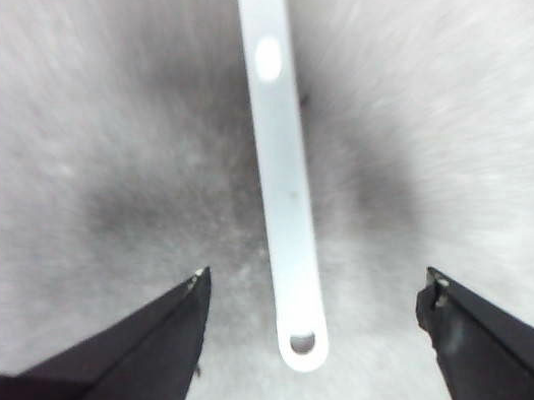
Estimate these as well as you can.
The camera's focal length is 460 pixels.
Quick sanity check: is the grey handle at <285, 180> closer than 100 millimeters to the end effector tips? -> yep
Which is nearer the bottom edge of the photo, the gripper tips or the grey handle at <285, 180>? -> the gripper tips
